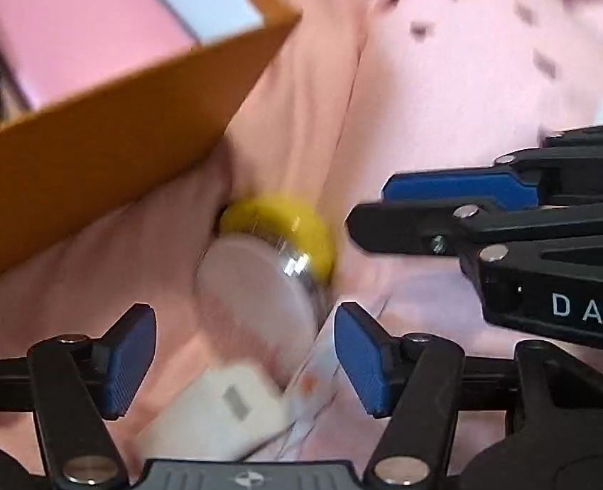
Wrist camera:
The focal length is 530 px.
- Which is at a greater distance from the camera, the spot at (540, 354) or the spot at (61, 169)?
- The spot at (61, 169)
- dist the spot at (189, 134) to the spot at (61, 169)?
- Roughly 6.8 cm
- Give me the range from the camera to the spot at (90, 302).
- Roughly 21.0 cm
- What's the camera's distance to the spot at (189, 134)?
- Roughly 21.2 cm
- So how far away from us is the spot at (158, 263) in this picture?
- Roughly 22.9 cm
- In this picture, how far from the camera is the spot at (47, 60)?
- Roughly 18.8 cm
